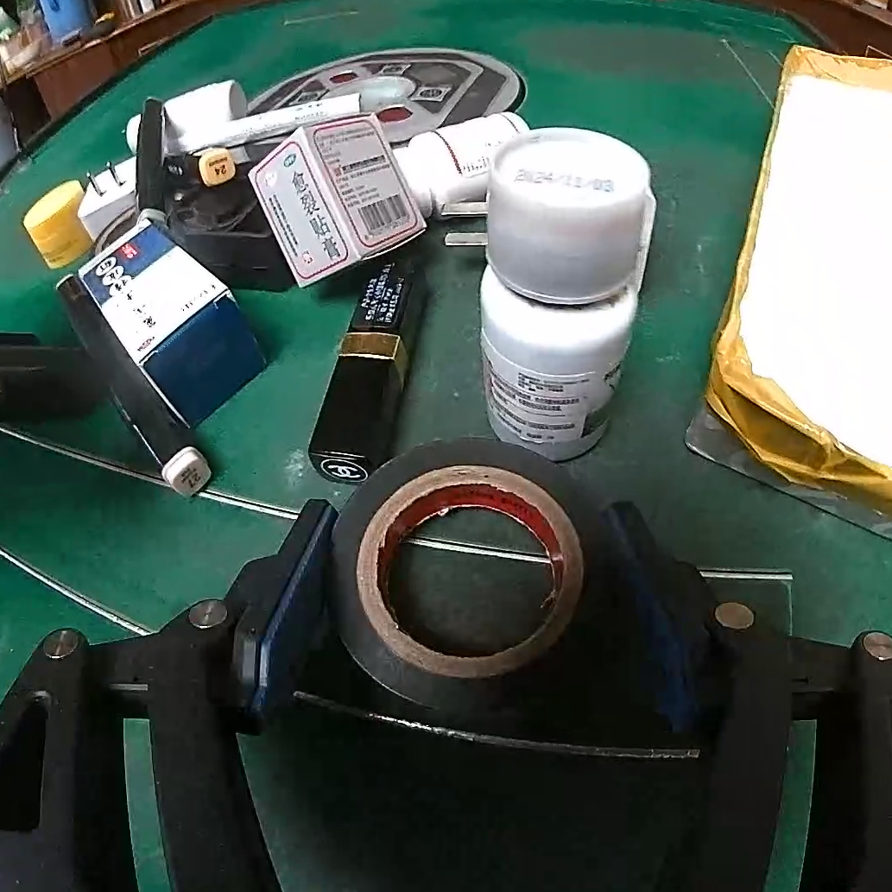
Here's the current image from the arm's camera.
**Is it true or false that the black lipstick tube lies on the side of the white pill bottle located at column 560, row 303 opposite the right?**
True

**If an ultrasonic sensor beside the lens pinged both, which echo would return last: the white pill bottle located at column 560, row 303 or the black lipstick tube?**
The black lipstick tube

**If the photo were rotated 180 degrees, which side of the black lipstick tube would the white pill bottle located at column 560, row 303 be on, left or right?**
Left

**If the picture were flipped upside down, would the white pill bottle located at column 560, row 303 be above the black tape roll?**
No

